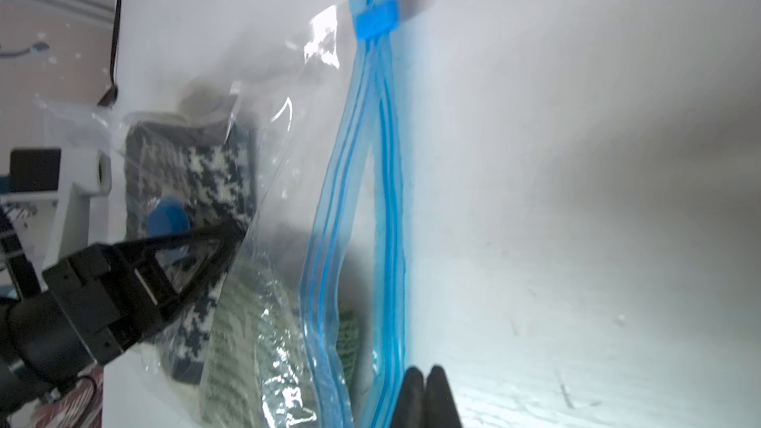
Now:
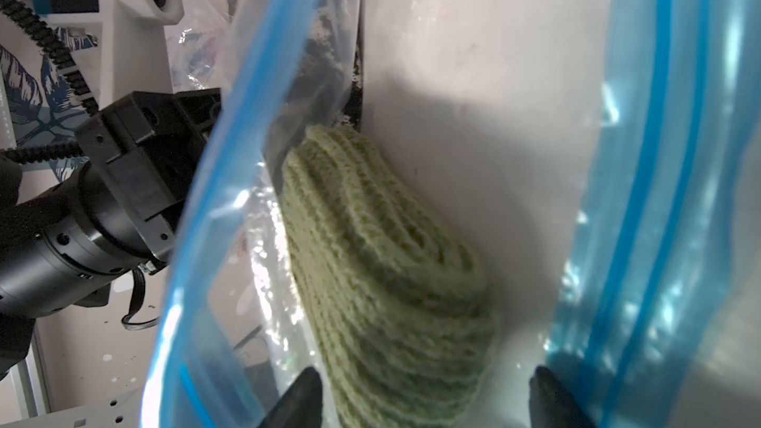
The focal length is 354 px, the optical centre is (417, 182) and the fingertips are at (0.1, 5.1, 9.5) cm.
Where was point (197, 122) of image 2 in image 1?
[130, 262]
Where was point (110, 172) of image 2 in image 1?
[69, 300]
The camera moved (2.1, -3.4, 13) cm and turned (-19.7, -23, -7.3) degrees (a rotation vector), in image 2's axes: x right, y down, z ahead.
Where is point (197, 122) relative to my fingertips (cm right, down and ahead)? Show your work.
Same point in image 1: (130, 262)
Lens distortion: small
Corrected for the turn = (130, 262) rotated by (19.7, 23, 7.3) degrees = (317, 112)
Disparity in x = 317 - 197 = 120 px
Pixels from centre = 317 - 417 = -100 px
Depth = (focal length * move right - pixels from centre * move ahead) / disparity = (354 * 2.1 - (-100) * 13) / 120 = (743.4 - (-1300)) / 120 = 2043.4 / 120 = 17.0 cm
Right of the camera ≈ -10.6 cm
Down from the camera ≈ -2.7 cm
Offset = (right, down, depth) - fingertips = (-10.6, -2.7, 17.0) - (0.1, 5.1, 9.5) = (-10.7, -7.8, 7.5) cm
Between the fingers? no
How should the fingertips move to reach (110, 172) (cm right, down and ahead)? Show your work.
Same point in image 1: (69, 300)
Lens distortion: small
Corrected for the turn = (69, 300) rotated by (19.7, 23, 7.3) degrees = (281, 135)
Disparity in x = 281 - 110 = 171 px
Pixels from centre = 281 - 417 = -136 px
Depth = (focal length * move right - pixels from centre * move ahead) / disparity = (354 * 2.1 - (-136) * 13) / 171 = (743.4 - (-1768)) / 171 = 2511.4 / 171 = 14.7 cm
Right of the camera = (x - centre x) * depth / focal length = (110 - 417) * 14.7 / 354 = -12.7 cm
Down from the camera = (y - centre y) * depth / focal length = (172 - 182) * 14.7 / 354 = -0.4 cm
Offset = (right, down, depth) - fingertips = (-12.7, -0.4, 14.7) - (0.1, 5.1, 9.5) = (-12.8, -5.5, 5.2) cm
Between the fingers? no
